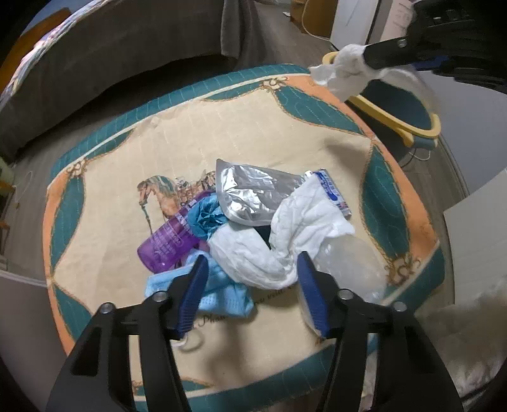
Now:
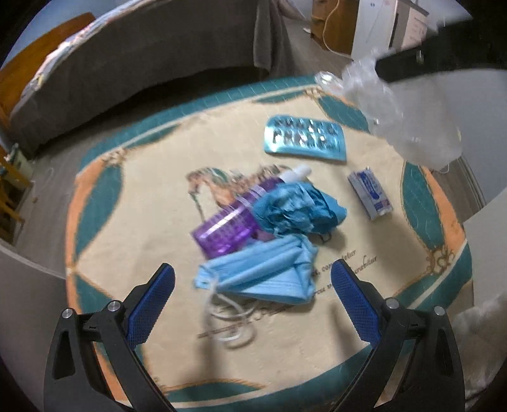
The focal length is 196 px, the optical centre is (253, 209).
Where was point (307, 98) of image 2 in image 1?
[264, 90]
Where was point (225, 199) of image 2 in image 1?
[170, 209]
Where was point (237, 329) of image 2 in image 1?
[184, 334]
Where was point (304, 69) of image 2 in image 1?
[279, 53]
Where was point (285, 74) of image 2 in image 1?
[256, 61]
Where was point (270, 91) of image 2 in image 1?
[224, 86]
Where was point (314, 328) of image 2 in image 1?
[255, 336]
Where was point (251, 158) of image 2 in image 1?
[197, 164]
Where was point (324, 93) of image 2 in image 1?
[284, 83]
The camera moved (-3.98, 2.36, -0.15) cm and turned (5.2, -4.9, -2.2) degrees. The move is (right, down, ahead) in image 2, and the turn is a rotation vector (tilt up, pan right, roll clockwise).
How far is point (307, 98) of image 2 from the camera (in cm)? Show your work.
In image 1: (264, 90)
Lens distortion: too large to triangulate
Estimated depth ≈ 25.6 cm
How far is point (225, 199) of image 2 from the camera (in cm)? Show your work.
In image 1: (170, 209)
Lens distortion: too large to triangulate
Estimated depth ≈ 19.3 cm
